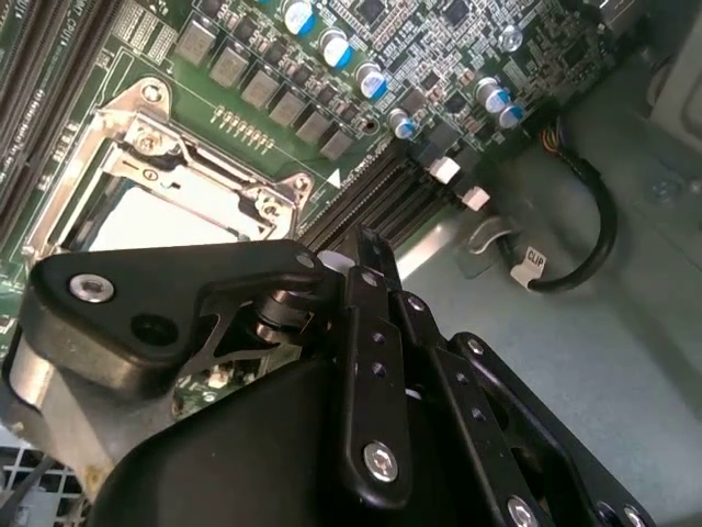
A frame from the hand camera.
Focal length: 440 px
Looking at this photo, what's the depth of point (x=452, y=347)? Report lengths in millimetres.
113 mm
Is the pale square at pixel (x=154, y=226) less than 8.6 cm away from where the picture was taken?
no
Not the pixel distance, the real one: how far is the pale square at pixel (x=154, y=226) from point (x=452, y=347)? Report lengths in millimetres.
109 mm
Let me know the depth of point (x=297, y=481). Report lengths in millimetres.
62 mm
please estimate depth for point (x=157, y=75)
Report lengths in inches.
4.9 in
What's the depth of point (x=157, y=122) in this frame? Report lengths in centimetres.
13.1 cm
